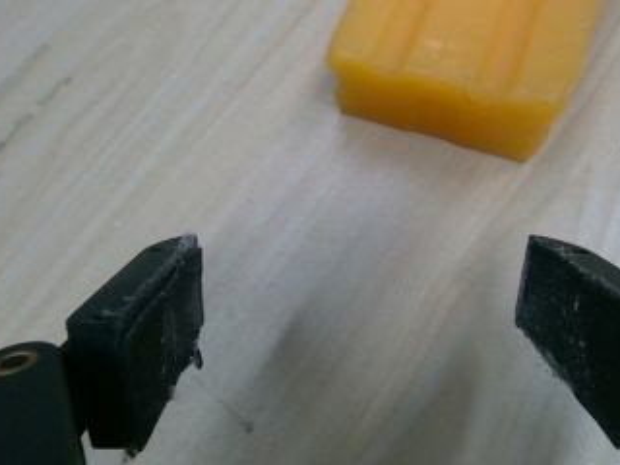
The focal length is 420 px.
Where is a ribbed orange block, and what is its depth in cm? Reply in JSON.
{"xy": [456, 70], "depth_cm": 11.8}
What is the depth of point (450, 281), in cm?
12.9
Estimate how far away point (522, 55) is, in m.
0.117
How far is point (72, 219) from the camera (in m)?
0.157
